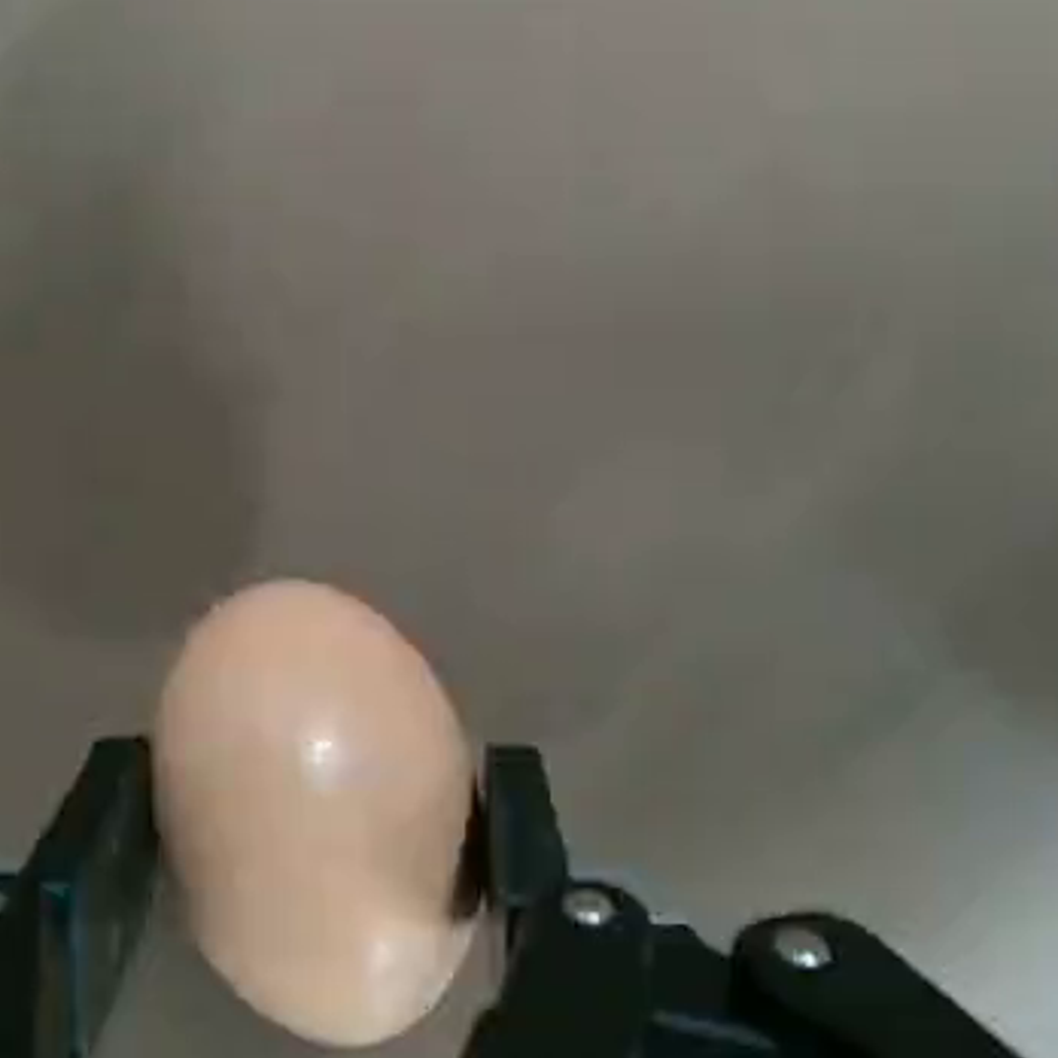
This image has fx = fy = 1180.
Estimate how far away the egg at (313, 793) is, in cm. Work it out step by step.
Physical size ≈ 5.3 cm
Edge pixels: (313, 585), (313, 1041)
Apparent size = 1041 − 585 = 456 px
Distance = focal length × physical size / apparent size = 1180 × 5.3 / 456 = 13.7 cm
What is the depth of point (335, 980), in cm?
13.3
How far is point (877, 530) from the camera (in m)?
0.206
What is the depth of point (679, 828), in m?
0.209
